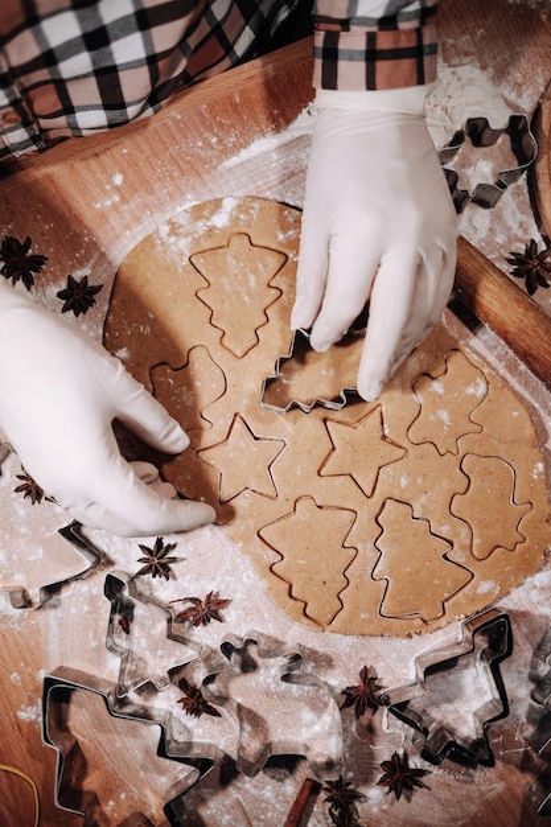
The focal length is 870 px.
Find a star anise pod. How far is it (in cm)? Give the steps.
Position in the image: (201, 609)
Edges: (176, 616), (230, 601)
Apparent span = sqrt((230 - 176)^2 + (616 - 601)^2) = 56 px
True span ≈ 3.3 cm
Depth = focal length * true span / apparent span = 870 * 3.3 / 56 = 51.3 cm
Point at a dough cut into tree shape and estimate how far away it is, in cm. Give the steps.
Position in the image: (313, 546)
Edges: (304, 497), (324, 625)
Apparent span = sqrt((324 - 304)^2 + (625 - 497)^2) = 130 px
True span ≈ 7.6 cm
Depth = focal length * true span / apparent span = 870 * 7.6 / 130 = 50.9 cm
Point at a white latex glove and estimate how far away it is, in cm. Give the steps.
Position in the image: (375, 230)
Edges: (373, 399), (375, 93)
Apparent span = sqrt((375 - 373)^2 + (399 - 93)^2) = 306 px
True span ≈ 16.4 cm
Depth = focal length * true span / apparent span = 870 * 16.4 / 306 = 46.6 cm
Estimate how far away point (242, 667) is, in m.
0.508
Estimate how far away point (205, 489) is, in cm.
50.6
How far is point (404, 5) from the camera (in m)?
0.424
